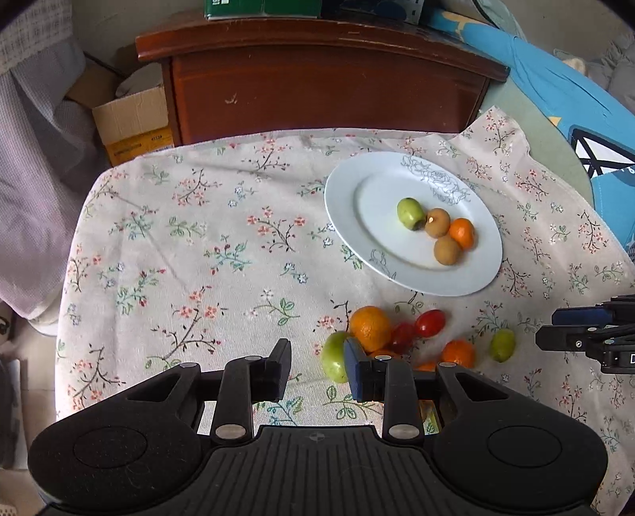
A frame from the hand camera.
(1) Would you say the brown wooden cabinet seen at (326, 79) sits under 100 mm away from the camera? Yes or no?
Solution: no
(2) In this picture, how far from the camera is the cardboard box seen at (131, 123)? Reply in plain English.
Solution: Approximately 345 mm.
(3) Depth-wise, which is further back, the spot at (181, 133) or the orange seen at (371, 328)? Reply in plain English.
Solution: The spot at (181, 133) is the farther one.
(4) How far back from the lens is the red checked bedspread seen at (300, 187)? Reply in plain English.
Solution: This image doesn't seem to have a red checked bedspread in it.
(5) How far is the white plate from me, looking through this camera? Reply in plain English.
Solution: It's 292 mm away.
